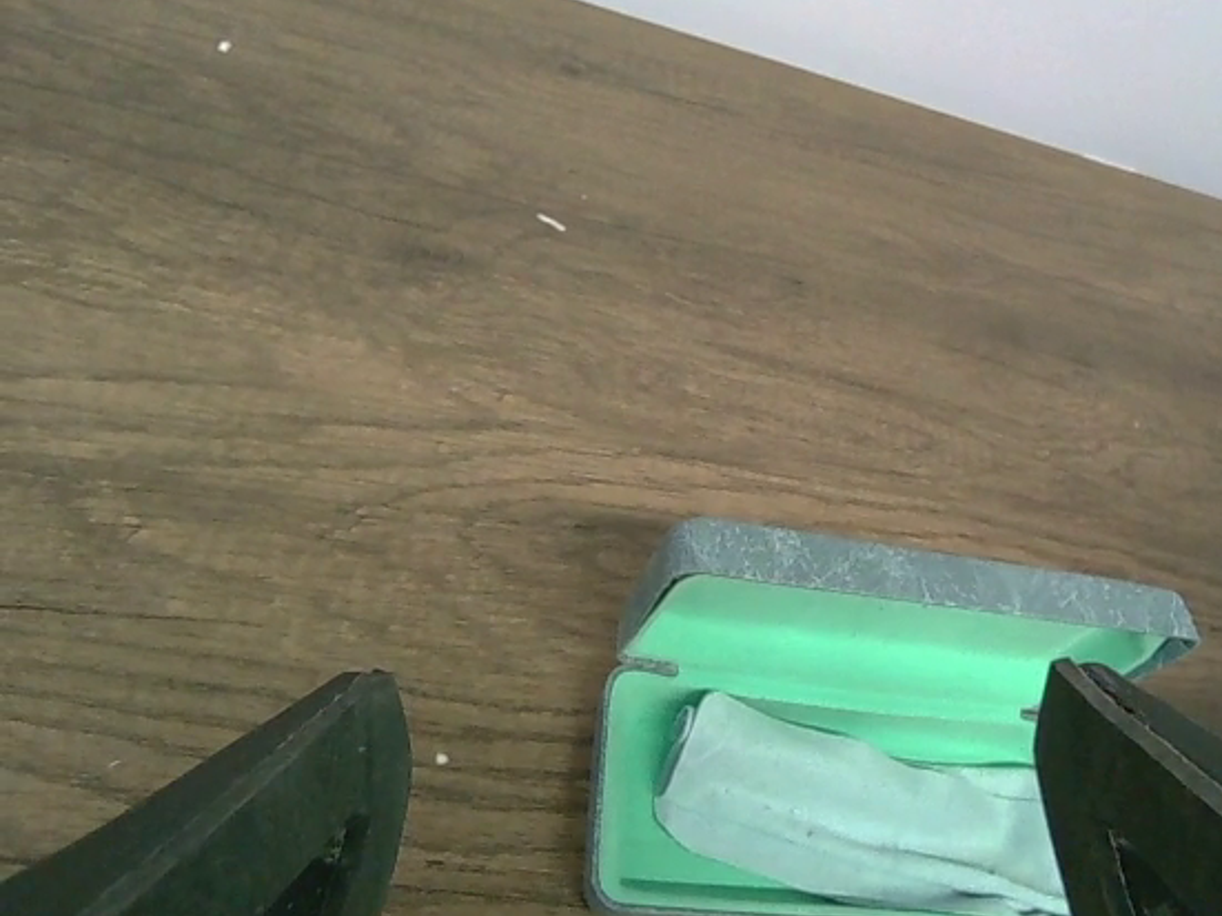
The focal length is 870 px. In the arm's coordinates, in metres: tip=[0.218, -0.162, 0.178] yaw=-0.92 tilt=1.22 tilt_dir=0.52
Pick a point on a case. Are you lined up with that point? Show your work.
Case: at (910, 650)
Going straight down, the gripper lands: below the picture
Gap right in the picture ≈ 0.113 m
Gap up in the picture ≈ 0.095 m
Picture right, in the arm's axes = (cos(yaw), sin(yaw)) = (cos(-0.92), sin(-0.92)) = (0.606, -0.796)
Picture up, in the arm's axes = (-sin(yaw), cos(yaw)) = (0.796, 0.606)
Move = gap right · picture right + gap up · picture up = 0.113 · (0.606, -0.796) + 0.095 · (0.796, 0.606) = (0.144, -0.032) m
Goal = tip + move = (0.218, -0.162) + (0.144, -0.032) = (0.362, -0.194) m
Length of the move = √(0.144² + (-0.032)²) = 0.148 m
Lined up (within 0.02 m)? 0.148 ≥ 0.02, so no
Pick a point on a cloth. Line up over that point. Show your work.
Cloth: at (806, 808)
Going straight down, the gripper lands: below the picture
Gap right in the picture ≈ 0.079 m
Gap up in the picture ≈ 0.048 m
Picture right, in the arm's axes = (cos(yaw), sin(yaw)) = (cos(-0.92), sin(-0.92)) = (0.606, -0.796)
Picture up, in the arm's axes = (-sin(yaw), cos(yaw)) = (0.796, 0.606)
Move = gap right · picture right + gap up · picture up = 0.079 · (0.606, -0.796) + 0.048 · (0.796, 0.606) = (0.086, -0.034) m
Goal = tip + move = (0.218, -0.162) + (0.086, -0.034) = (0.304, -0.196) m
Length of the move = √(0.086² + (-0.034)²) = 0.092 m
Lined up before the move (within 0.02 m)? 0.092 ≥ 0.02, so no
